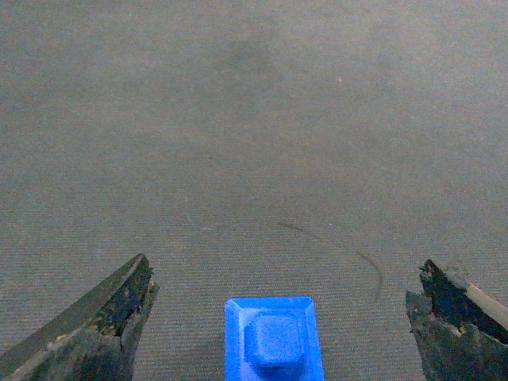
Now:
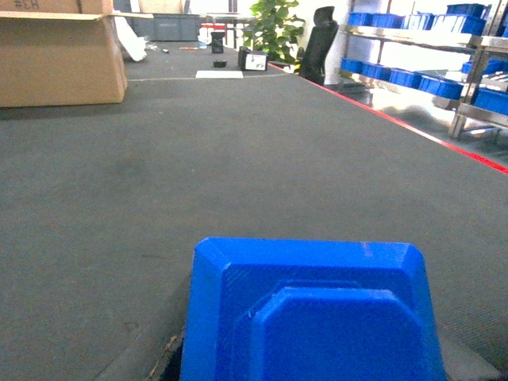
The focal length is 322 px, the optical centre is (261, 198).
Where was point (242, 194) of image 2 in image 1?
[417, 137]
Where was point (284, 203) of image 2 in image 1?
[487, 170]
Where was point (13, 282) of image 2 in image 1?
[106, 230]
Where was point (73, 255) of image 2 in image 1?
[182, 198]
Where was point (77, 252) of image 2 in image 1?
[187, 195]
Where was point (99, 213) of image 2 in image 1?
[214, 129]
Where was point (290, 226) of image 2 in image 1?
[503, 219]
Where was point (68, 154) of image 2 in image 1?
[168, 20]
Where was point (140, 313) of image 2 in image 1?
hidden
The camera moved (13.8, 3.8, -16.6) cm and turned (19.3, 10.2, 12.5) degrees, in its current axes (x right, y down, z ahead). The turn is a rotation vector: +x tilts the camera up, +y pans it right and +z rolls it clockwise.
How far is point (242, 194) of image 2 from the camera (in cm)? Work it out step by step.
In image 1: (417, 137)
Lens distortion: small
With the camera's turn undone = (417, 137) rotated by (-19.3, -10.2, -12.5) degrees = (345, 223)
Disparity in x = 345 - 242 = 103 px
Pixels from centre = 345 - 261 = 84 px
Depth = (focal length * move right - pixels from centre * move ahead) / disparity = (322 * 13.8 - 84 * (-16.6)) / 103 = (4443.6 - (-1394.4)) / 103 = 5838 / 103 = 56.7 cm
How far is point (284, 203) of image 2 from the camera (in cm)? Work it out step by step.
In image 1: (487, 170)
Lens distortion: small
With the camera's turn undone = (487, 170) rotated by (-19.3, -10.2, -12.5) degrees = (412, 238)
Disparity in x = 412 - 284 = 128 px
Pixels from centre = 412 - 261 = 151 px
Depth = (focal length * move right - pixels from centre * move ahead) / disparity = (322 * 13.8 - 151 * (-16.6)) / 128 = (4443.6 - (-2506.6)) / 128 = 6950.2 / 128 = 54.3 cm
